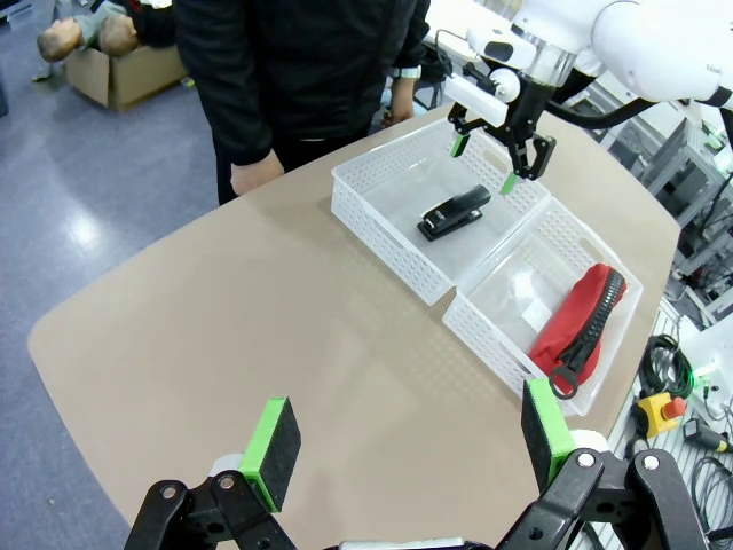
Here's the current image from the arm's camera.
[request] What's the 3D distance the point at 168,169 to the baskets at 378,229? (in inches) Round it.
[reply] about 62 inches
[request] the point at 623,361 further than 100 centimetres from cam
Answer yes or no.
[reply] no
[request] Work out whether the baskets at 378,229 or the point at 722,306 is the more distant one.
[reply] the point at 722,306
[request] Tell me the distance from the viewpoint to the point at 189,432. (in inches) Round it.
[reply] about 15 inches
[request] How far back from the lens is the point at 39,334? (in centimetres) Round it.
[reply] about 37 centimetres
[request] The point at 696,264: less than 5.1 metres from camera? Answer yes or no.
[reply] yes
